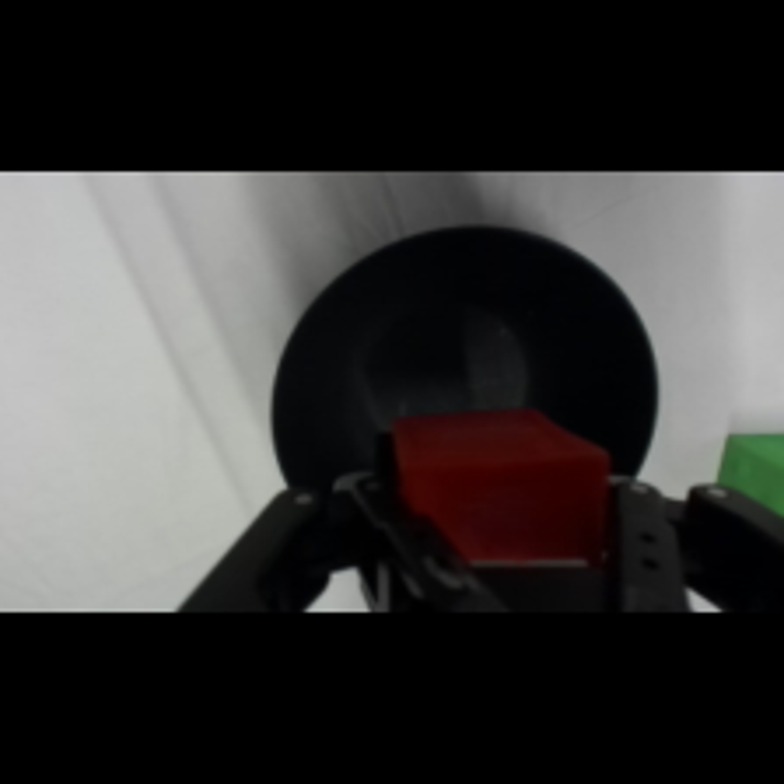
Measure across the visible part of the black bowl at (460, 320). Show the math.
Real size ≈ 16.0 cm
Opposite edges: (281, 363), (648, 347)
Size in the image = √((648 − 281)² + (363 − 347)²) = 367 px
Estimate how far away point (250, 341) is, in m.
0.24
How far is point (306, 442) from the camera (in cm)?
22.1
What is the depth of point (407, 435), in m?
0.13
